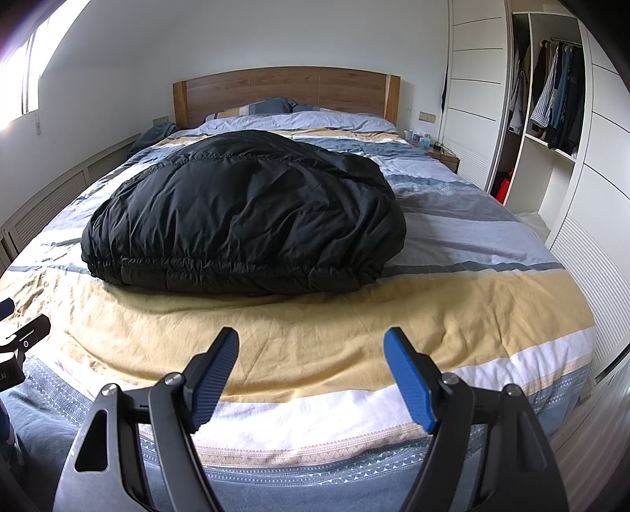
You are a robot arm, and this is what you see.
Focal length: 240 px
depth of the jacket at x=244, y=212 roughly 27.1 cm
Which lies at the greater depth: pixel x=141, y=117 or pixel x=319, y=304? pixel x=141, y=117
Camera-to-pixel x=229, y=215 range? roughly 26.8 cm
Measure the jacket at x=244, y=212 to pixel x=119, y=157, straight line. roughly 209.9 cm
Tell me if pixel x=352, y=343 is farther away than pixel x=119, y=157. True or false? false
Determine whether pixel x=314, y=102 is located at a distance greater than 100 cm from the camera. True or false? true
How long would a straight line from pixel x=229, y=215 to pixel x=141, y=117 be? roughly 232.1 cm
